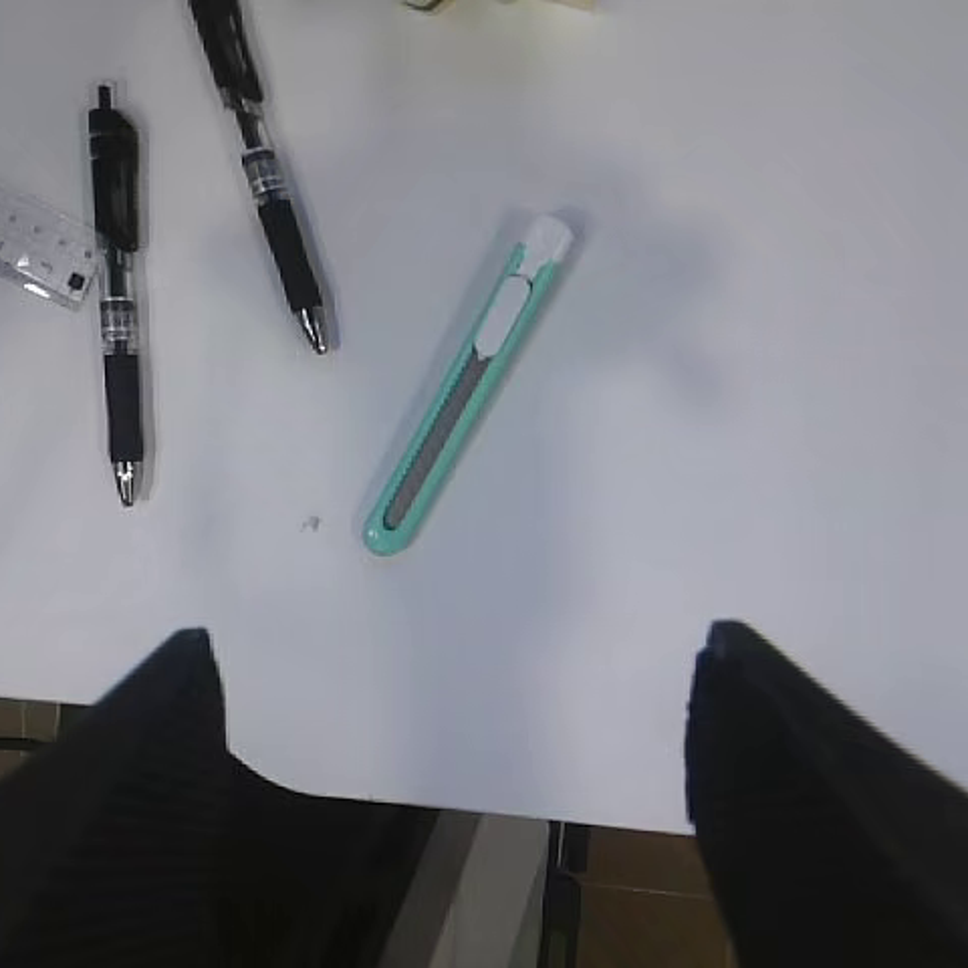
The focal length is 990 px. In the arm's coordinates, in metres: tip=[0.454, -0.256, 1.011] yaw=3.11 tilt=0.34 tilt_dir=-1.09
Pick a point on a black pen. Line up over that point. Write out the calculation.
Black pen: at (269, 196)
Spot straight below the gripper: (550, 438)
Gap right in the image ≈ -0.097 m
Gap up in the image ≈ 0.083 m
Image right, in the arm's axes = (cos(yaw), sin(yaw)) = (cos(3.11), sin(3.11)) = (-1.000, 0.032)
Image up, in the arm's axes = (-sin(yaw), cos(yaw)) = (-0.032, -1.000)
Move = gap right * image right + gap up * image up = -0.097 * (-1.000, 0.032) + 0.083 * (-0.032, -1.000) = (0.094, -0.086) m
Goal = tip + move = (0.454, -0.256) + (0.094, -0.086) = (0.548, -0.342) m
Distance to move = sqrt(0.094^2 + (-0.086)^2) = 0.127 m
Lined up already (within 0.02 m)? 0.127 >= 0.02, so no
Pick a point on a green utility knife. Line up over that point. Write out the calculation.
Green utility knife: at (476, 374)
Spot straight below the gripper: (550, 438)
Gap right in the image ≈ -0.025 m
Gap up in the image ≈ 0.022 m
Image right, in the arm's axes = (cos(yaw), sin(yaw)) = (cos(3.11), sin(3.11)) = (-1.000, 0.032)
Image up, in the arm's axes = (-sin(yaw), cos(yaw)) = (-0.032, -1.000)
Move = gap right * image right + gap up * image up = -0.025 * (-1.000, 0.032) + 0.022 * (-0.032, -1.000) = (0.024, -0.023) m
Goal = tip + move = (0.454, -0.256) + (0.024, -0.023) = (0.478, -0.279) m
Distance to move = sqrt(0.024^2 + (-0.023)^2) = 0.033 m
Lined up already (within 0.02 m)? 0.033 >= 0.02, so no
